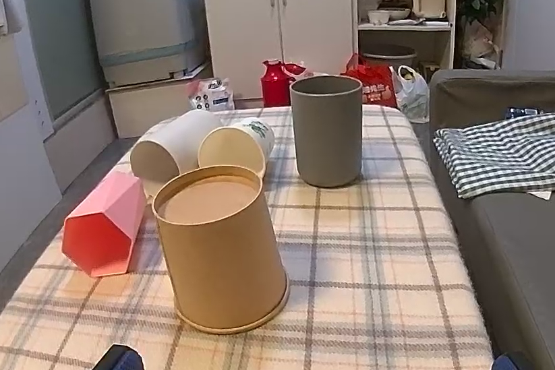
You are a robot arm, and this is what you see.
Question: Compared with panning left, does panning the camera right carry more or less chance of the pink hexagonal cup at pixel x=104, y=234 blocking the middle of the view?
A) more
B) less
Answer: B

Question: In the camera view, does sliding the pink hexagonal cup at pixel x=104, y=234 away from the grey cup at pixel x=326, y=139 mean moving it left or right?
A) right
B) left
Answer: B

Question: In a Cartesian frame with y pointing up over the image, would subtracting the y of the cream cup at pixel x=235, y=149 from the y of the tan cup at pixel x=222, y=247 give a positive or negative number?
A) negative
B) positive
Answer: A

Question: Would the checked cloth at pixel x=542, y=153 get closer to the centre if the camera's view shifted right?
A) no
B) yes
Answer: B

Question: If a sensor reports each object's distance from the lens in meters, which reading would be lower, the tan cup at pixel x=222, y=247 or the grey cup at pixel x=326, y=139?
A) the grey cup
B) the tan cup
Answer: B

Question: If the grey cup at pixel x=326, y=139 shifted slightly left in the frame, would the horizontal distance between the grey cup at pixel x=326, y=139 and the tan cup at pixel x=222, y=247 shrink?
A) no
B) yes
Answer: B

